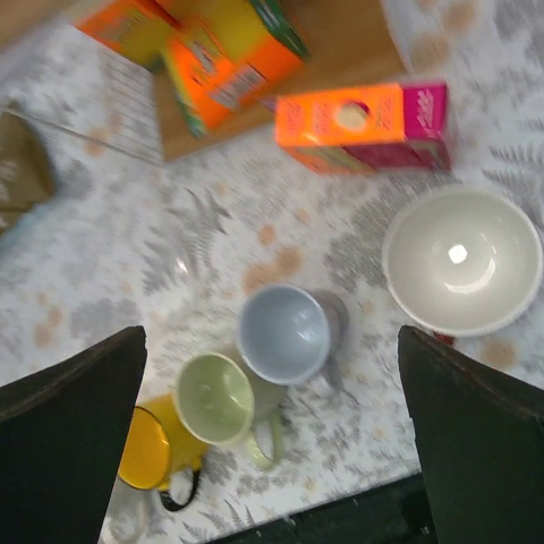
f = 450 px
If you swept your gaze across the photo from one side edge to the other, which edge, right or left, should you start from to reach the orange box located at x=376, y=127 as late as possible? left
From the middle of the image, which direction, right or left, should a sideways sweep go so that it meets the orange box located at x=376, y=127 on its way to the border? right
